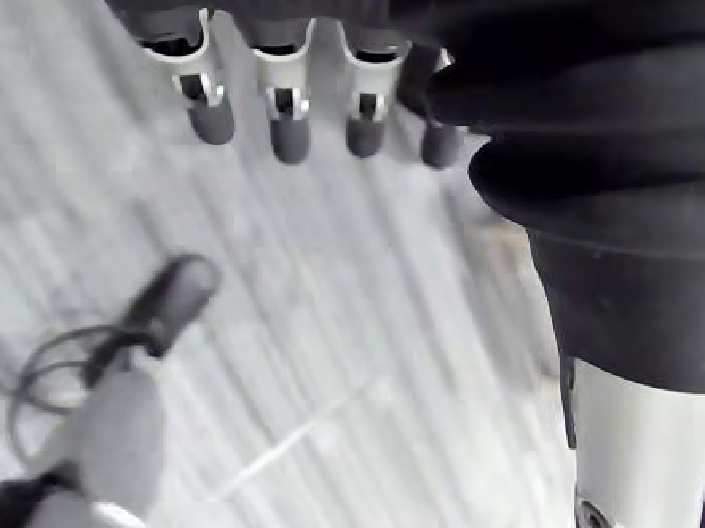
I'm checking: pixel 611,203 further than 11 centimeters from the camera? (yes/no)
No.

